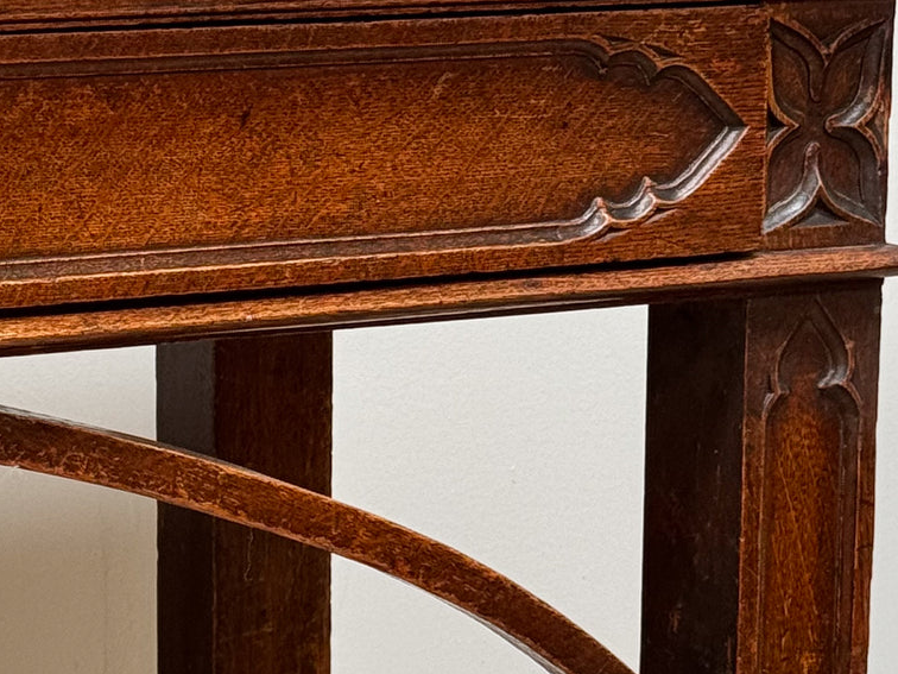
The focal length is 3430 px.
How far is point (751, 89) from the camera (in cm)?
158.5
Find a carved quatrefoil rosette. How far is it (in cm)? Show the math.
Pixel: (828, 127)
Opposite edges: (820, 225), (836, 33)
Span in pixels = sqrt((836 - 820)^2 + (225 - 33)^2) = 193 px
Physical span: about 9.0 cm
Distance = focal length * physical span / span in pixels = 3430 * 9.0 / 193 = 159.9 cm
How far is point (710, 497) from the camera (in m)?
1.69
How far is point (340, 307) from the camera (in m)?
1.52
